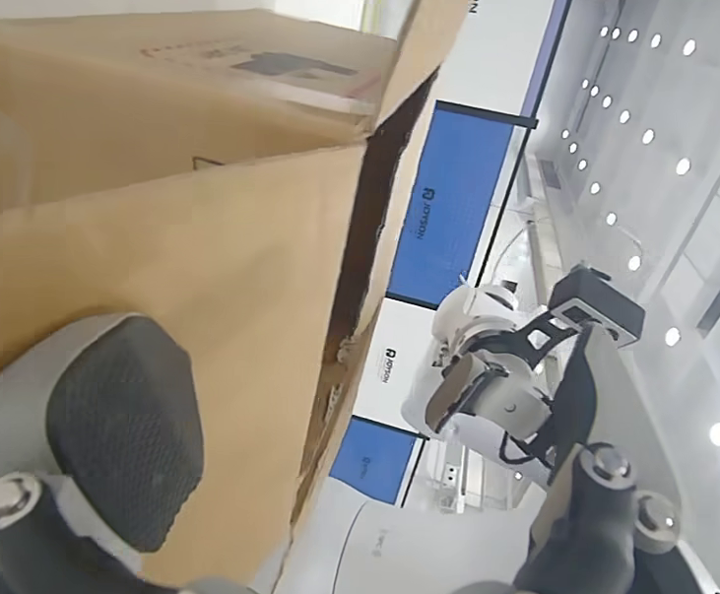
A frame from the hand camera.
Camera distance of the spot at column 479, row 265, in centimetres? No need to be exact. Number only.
345
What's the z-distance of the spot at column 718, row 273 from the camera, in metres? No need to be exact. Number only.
4.94
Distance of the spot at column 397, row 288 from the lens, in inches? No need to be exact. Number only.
147
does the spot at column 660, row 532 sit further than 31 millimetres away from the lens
yep
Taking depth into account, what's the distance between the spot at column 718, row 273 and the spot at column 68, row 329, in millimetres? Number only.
6218
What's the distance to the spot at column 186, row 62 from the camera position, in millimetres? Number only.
170
